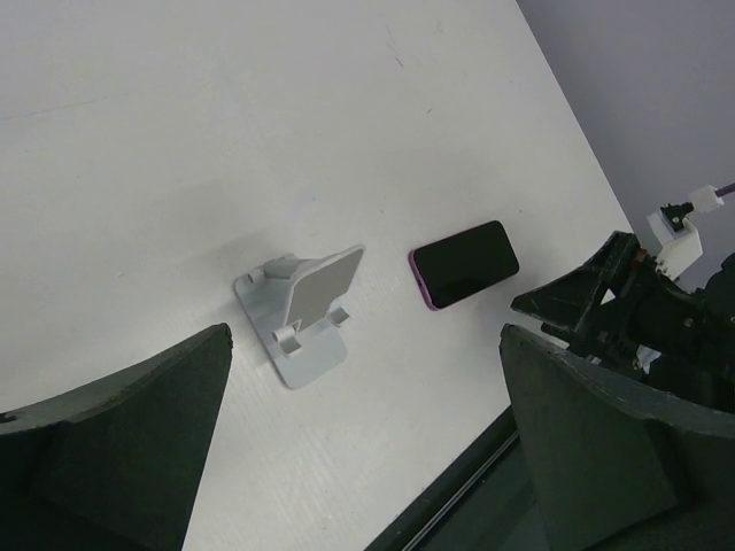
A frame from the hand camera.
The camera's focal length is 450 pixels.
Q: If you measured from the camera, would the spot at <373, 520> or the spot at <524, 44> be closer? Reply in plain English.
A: I'd say the spot at <373, 520>.
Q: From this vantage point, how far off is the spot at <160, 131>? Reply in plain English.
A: Estimated at 38.1 cm.
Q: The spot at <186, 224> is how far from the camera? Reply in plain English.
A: It's 37.6 cm away.
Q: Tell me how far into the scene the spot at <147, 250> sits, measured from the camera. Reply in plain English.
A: Roughly 35.7 cm from the viewpoint.
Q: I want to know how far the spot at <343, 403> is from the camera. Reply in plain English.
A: The spot at <343, 403> sits about 41.2 cm away.
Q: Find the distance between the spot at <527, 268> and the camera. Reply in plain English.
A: Somewhere near 57.0 cm.
